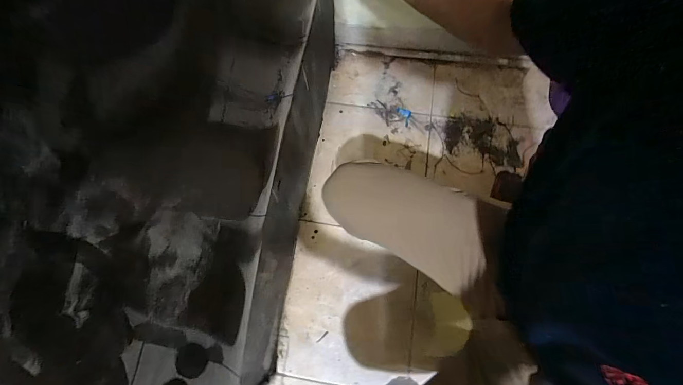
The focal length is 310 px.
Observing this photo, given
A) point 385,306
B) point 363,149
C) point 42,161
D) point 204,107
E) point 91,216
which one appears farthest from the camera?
point 204,107

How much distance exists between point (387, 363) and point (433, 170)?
1.795 feet

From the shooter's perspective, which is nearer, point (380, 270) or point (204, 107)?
point (380, 270)

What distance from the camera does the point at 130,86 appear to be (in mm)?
1130

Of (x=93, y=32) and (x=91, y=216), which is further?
(x=93, y=32)

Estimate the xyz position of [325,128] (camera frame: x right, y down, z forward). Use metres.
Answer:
(-0.052, -0.204, 1.010)

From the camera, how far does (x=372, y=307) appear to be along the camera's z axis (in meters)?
0.837

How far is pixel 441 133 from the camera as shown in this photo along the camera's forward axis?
0.992 metres

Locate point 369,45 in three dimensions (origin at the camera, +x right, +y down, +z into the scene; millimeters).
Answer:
(92, -494, 1053)

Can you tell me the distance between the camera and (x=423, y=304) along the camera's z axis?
2.732ft

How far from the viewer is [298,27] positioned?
3.676 ft

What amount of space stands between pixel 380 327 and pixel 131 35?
1.254 m

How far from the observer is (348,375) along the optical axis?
78.9cm

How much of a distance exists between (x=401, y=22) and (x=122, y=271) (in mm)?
1044

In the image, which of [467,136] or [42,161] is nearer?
[42,161]

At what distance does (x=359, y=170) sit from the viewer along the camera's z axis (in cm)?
61.3

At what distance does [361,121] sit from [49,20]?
3.167 ft

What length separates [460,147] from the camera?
98.1 centimetres

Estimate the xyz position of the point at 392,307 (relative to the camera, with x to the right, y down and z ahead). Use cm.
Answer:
(13.5, 30.5, 83.5)

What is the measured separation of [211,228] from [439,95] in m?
0.902

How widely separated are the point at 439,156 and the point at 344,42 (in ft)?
1.603

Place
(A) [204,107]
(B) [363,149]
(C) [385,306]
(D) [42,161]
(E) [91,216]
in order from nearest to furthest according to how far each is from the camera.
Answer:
(D) [42,161] → (E) [91,216] → (C) [385,306] → (B) [363,149] → (A) [204,107]

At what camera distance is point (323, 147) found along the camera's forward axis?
986 mm
